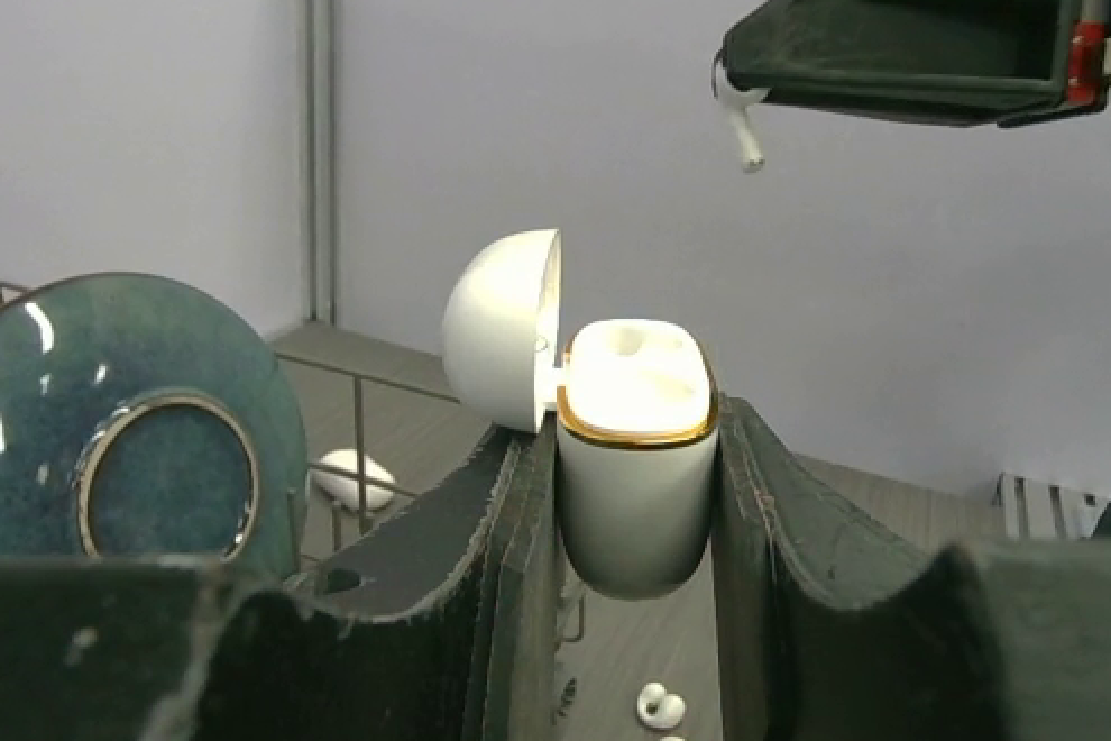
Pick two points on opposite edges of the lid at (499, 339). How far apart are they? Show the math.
True size ≈ 2.6 cm
Edge pixels: (496, 424), (504, 238)
Size in the image = √((504 − 496)² + (424 − 238)²) = 186 px
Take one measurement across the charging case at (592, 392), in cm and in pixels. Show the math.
True size ≈ 5.1 cm
Edge pixels: (493, 246), (701, 552)
Size in the image = √((701 − 493)² + (552 − 246)²) = 370 px
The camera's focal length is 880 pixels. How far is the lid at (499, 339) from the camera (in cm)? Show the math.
Distance from the camera = focal length × true size ÷ size in the image = 880 × 2.6 ÷ 186 = 12.3 cm
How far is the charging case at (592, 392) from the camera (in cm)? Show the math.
Distance from the camera = focal length × true size ÷ size in the image = 880 × 5.1 ÷ 370 = 12.1 cm
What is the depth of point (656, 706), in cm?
49.0
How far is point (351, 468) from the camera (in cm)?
63.7
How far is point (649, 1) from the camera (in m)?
0.763
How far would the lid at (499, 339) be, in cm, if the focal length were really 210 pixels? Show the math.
Distance from the camera = focal length × true size ÷ size in the image = 210 × 2.6 ÷ 186 = 2.9 cm
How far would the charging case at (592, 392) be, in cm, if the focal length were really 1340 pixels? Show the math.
Distance from the camera = focal length × true size ÷ size in the image = 1340 × 5.1 ÷ 370 = 18.5 cm
